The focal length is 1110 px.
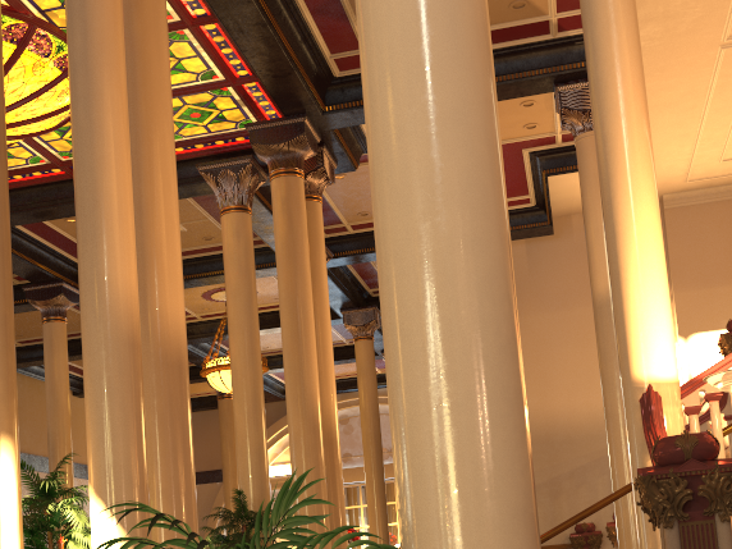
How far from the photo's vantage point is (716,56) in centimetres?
1248

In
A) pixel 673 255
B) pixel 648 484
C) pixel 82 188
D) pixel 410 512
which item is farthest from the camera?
pixel 673 255

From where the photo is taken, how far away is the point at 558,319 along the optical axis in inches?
667

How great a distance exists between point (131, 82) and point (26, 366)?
15320mm

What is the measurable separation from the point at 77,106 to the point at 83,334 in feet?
4.64

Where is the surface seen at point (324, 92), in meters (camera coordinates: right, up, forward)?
(-0.44, 1.83, 11.85)

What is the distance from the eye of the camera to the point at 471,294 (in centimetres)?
273

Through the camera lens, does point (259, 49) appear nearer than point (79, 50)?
No

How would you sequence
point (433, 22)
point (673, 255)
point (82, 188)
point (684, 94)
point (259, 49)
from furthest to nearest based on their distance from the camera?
point (673, 255) > point (684, 94) > point (259, 49) > point (82, 188) > point (433, 22)

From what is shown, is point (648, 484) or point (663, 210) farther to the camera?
point (663, 210)

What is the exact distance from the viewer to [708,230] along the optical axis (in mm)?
16602

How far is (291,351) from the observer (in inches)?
448

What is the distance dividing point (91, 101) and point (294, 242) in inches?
190

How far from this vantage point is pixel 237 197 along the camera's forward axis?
12.8m

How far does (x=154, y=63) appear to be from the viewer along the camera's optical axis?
7.99 meters

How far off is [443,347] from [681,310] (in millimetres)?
14395

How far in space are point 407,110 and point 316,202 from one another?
9861 millimetres

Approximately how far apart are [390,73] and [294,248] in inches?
346

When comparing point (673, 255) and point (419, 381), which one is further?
point (673, 255)

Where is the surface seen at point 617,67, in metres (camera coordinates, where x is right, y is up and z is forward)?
(1.57, 1.28, 7.27)

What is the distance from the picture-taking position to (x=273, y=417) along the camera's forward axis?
29053 mm

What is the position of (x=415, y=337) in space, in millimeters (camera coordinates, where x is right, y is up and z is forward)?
(125, -155, 2729)

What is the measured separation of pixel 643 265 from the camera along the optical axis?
22.7ft
